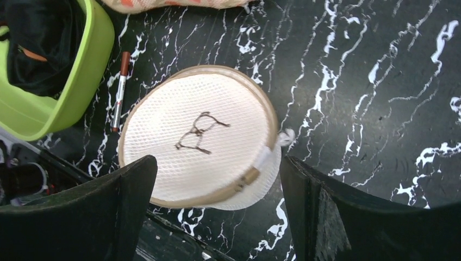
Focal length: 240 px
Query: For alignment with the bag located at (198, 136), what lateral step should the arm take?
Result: From here, 2.3 centimetres to the left.
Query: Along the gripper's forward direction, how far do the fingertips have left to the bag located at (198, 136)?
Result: Still 6.7 centimetres.
